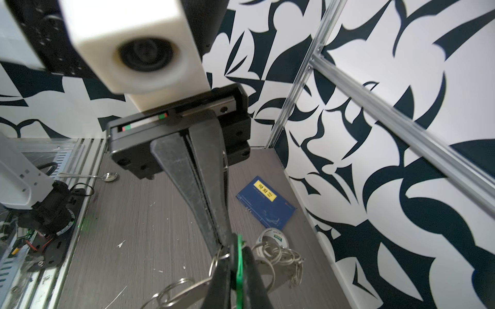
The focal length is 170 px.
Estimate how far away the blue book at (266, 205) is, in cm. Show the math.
Physical size: about 18.5 cm
Endpoints: (245, 187), (286, 222)
Apparent size = sqrt((286 - 245)^2 + (222 - 187)^2) = 54 px
Depth = focal length * physical size / apparent size = 170 * 18.5 / 54 = 58.2 cm
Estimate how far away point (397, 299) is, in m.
0.422
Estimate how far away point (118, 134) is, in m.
0.111
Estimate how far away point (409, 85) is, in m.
0.391
